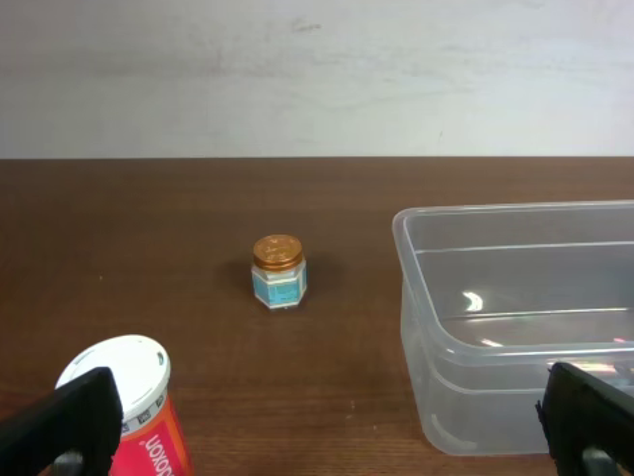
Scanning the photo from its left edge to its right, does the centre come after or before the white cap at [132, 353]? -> After
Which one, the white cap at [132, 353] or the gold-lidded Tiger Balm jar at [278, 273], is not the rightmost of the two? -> The white cap
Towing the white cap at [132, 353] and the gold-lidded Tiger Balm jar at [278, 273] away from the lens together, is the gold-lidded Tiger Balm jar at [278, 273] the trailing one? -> No
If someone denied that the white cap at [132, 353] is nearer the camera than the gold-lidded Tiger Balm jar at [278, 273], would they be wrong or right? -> Wrong
